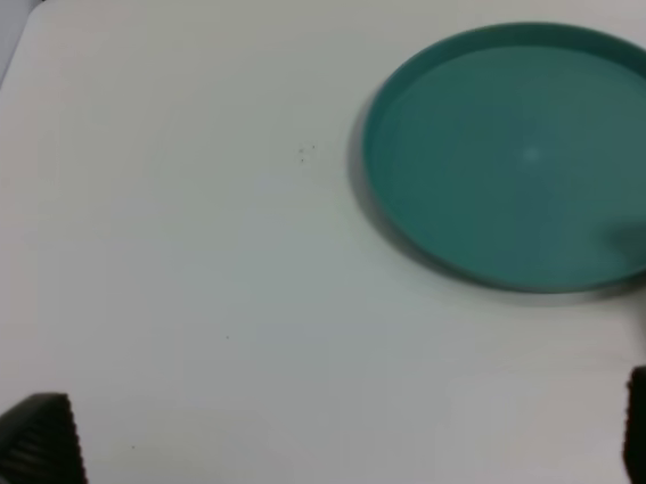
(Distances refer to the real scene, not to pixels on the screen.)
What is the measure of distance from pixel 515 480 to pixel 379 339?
0.101 m

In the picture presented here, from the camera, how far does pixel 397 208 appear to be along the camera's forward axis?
435mm

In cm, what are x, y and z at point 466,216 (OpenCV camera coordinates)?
(8.9, -1.6, 42.8)

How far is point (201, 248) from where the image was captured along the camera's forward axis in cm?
44.1

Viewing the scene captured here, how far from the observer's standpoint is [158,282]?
1.400 ft

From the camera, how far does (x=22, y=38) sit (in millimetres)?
587

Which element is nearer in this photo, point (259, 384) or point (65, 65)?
point (259, 384)

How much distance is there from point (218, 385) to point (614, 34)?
397mm

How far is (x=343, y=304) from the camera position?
40.8cm

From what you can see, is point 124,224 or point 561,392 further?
point 124,224

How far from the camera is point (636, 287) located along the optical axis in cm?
40.2

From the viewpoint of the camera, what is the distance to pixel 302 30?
0.571 meters

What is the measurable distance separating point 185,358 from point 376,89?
25.1cm

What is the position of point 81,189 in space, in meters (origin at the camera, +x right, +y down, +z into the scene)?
(-0.165, -0.036, 0.479)

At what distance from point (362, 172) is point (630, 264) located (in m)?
0.178

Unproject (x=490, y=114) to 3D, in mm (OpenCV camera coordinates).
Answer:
(115, -87, 472)

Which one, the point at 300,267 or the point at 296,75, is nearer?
the point at 300,267

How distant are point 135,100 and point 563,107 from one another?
1.027 feet

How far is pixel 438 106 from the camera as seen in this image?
480mm

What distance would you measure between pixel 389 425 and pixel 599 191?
19.8 centimetres

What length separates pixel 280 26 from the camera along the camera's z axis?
0.577 meters
